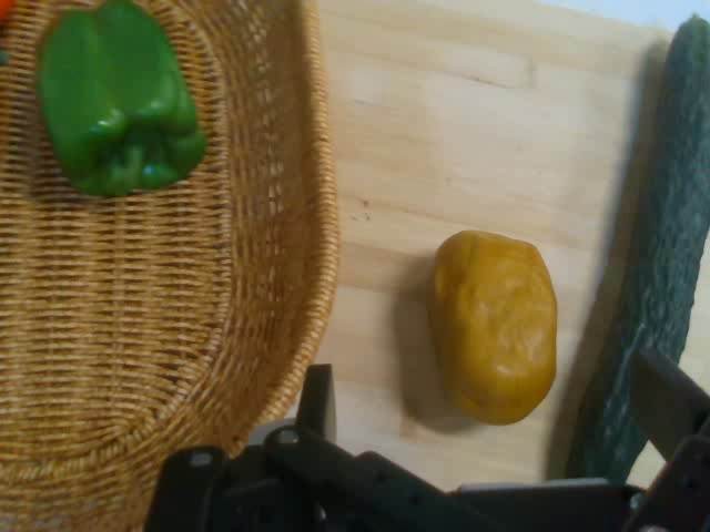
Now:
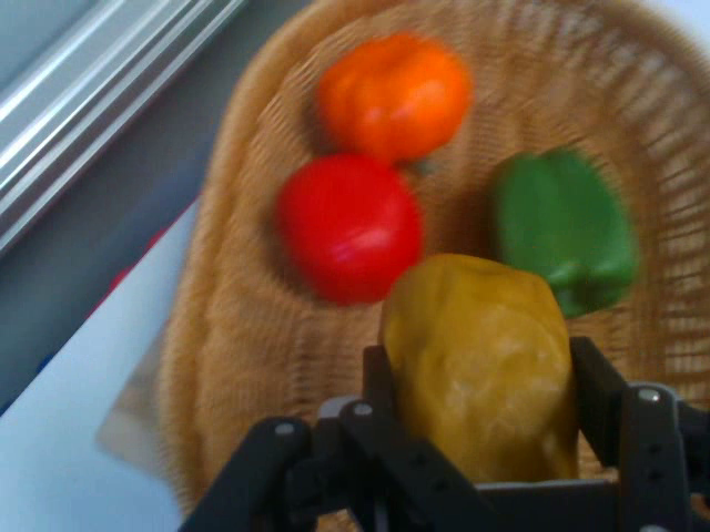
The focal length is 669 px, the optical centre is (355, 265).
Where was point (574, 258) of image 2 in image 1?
[120, 109]
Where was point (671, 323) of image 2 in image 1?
[263, 170]
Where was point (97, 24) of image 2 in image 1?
out of view
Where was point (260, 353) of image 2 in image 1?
out of view
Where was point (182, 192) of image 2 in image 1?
out of view
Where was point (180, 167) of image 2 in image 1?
out of view
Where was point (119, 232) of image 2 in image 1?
out of view
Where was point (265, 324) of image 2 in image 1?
out of view
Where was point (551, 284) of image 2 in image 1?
[103, 136]
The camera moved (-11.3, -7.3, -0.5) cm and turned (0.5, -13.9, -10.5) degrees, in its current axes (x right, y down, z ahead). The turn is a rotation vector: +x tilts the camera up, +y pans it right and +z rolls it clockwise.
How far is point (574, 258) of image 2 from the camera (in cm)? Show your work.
In image 1: (120, 109)
Lens distortion: small
With the camera's turn undone = (120, 109) rotated by (-0.5, 13.9, 10.5) degrees = (320, 99)
Shift in x = 320 - 574 = -254 px
Pixels from centre = 320 - 355 = -35 px
Depth = (focal length × move right - pixels from centre × move ahead) / shift = (669 × (-11.3) - (-35) × (-0.5)) / (-254) = (-7559.7 - 17.5) / (-254) = -7577.2 / (-254) = 29.8 cm
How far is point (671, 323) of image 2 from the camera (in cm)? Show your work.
In image 1: (263, 170)
Lens distortion: small
With the camera's turn undone = (263, 170) rotated by (-0.5, 13.9, 10.5) degrees = (444, 176)
Shift in x = 444 - 671 = -227 px
Pixels from centre = 444 - 355 = 89 px
Depth = (focal length × move right - pixels from centre × move ahead) / shift = (669 × (-11.3) - 89 × (-0.5)) / (-227) = (-7559.7 - (-44.5)) / (-227) = -7515.2 / (-227) = 33.1 cm
